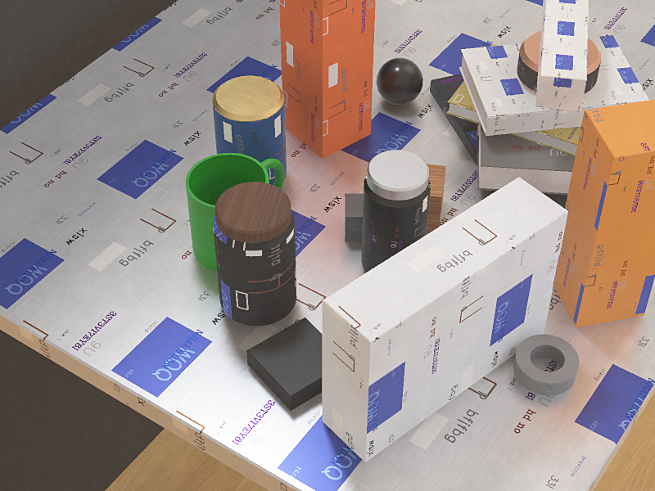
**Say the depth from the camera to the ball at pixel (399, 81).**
1.352m.

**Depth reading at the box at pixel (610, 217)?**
1.047m.

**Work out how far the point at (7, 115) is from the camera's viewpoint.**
1.432m.

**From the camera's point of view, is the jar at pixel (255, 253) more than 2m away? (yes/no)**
No.

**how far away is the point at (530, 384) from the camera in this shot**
1.089m.

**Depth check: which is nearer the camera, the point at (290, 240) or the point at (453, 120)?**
The point at (290, 240).

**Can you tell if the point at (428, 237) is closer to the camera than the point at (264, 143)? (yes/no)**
Yes.

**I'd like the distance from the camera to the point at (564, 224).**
1.040m.

